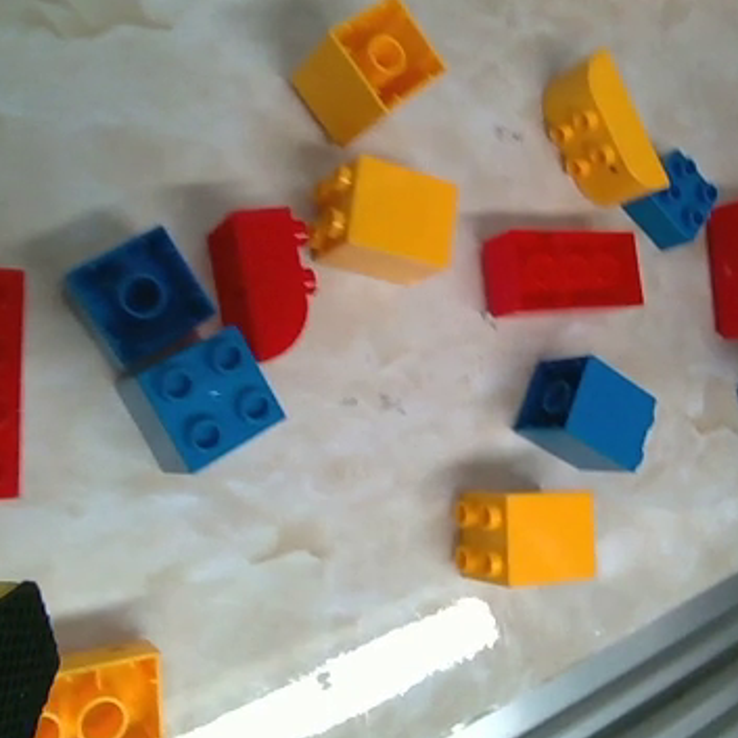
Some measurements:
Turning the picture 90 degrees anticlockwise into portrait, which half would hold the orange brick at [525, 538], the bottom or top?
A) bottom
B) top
B
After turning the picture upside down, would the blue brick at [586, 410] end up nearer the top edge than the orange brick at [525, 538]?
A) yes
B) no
B
